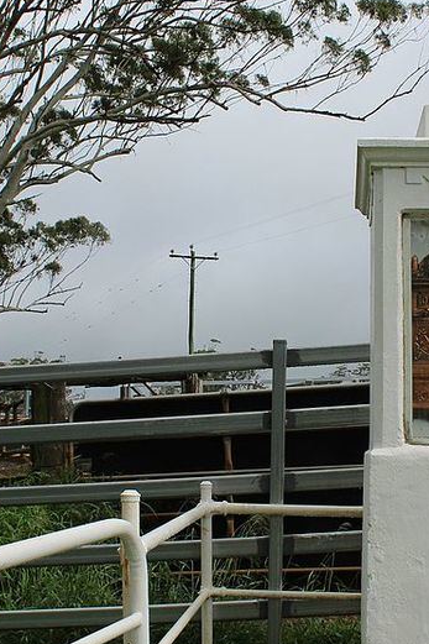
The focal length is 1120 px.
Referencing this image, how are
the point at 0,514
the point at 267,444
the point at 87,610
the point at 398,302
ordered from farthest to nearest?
1. the point at 267,444
2. the point at 0,514
3. the point at 87,610
4. the point at 398,302

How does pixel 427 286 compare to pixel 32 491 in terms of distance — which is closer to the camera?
pixel 427 286

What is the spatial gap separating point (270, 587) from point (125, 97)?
14208 mm

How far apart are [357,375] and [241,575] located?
2.43 meters

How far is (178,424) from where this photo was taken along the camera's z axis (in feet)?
20.5

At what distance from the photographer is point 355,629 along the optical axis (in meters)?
6.75

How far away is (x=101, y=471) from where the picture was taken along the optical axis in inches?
401

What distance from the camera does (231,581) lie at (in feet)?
23.5

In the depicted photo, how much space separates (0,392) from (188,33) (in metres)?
9.19

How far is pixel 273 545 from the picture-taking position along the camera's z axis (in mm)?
6039

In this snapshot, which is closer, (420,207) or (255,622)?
(420,207)

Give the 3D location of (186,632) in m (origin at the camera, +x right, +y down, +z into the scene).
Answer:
(-0.16, 1.77, 6.43)

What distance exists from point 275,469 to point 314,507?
16.3 inches

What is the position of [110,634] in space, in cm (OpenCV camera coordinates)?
(-32, 97, 352)

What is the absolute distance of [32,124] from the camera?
1889cm

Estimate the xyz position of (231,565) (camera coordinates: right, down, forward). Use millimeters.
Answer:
(118, 1607, 7413)

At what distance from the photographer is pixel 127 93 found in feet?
62.7

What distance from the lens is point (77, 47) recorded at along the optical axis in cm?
1818

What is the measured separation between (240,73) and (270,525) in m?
14.5

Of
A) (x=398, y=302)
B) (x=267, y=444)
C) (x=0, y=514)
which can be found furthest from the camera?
(x=267, y=444)

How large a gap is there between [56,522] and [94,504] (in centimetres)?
41

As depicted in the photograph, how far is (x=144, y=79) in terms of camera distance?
19072 millimetres

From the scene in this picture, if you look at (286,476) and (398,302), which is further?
(286,476)
